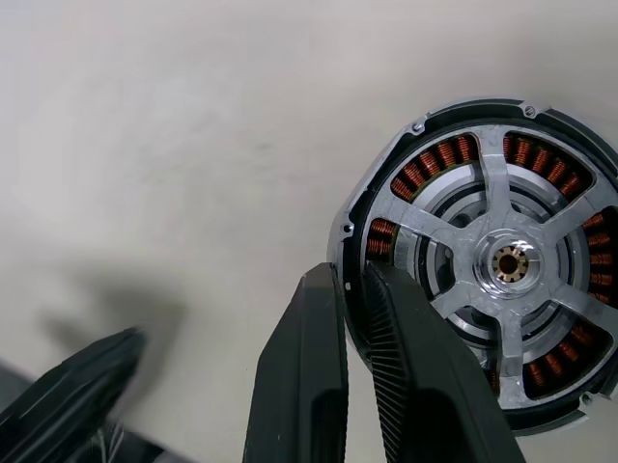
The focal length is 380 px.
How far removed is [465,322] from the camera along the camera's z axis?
96 mm

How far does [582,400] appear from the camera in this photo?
0.291 feet

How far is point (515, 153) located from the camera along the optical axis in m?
0.095

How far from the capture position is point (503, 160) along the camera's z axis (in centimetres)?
9.2

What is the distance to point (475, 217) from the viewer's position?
0.096 meters

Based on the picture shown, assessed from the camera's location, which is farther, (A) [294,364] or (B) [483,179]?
(B) [483,179]

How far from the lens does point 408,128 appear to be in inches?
3.87

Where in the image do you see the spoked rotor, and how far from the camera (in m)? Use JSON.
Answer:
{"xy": [507, 260], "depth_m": 0.091}

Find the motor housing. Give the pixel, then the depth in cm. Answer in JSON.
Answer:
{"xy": [438, 154], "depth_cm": 9.8}

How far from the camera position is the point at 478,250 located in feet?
0.300

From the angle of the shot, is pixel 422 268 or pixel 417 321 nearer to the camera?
pixel 417 321

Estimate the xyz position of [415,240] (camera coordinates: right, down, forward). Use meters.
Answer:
(0.028, 0.002, 0.097)

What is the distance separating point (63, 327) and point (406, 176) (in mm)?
227

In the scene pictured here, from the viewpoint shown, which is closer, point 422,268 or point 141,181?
point 422,268

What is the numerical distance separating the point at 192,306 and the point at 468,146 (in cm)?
15.5

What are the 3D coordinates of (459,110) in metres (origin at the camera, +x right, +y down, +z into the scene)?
(0.039, -0.031, 0.097)

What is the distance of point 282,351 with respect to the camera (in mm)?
64

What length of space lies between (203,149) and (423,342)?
7.09 inches

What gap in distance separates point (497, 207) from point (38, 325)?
265 millimetres
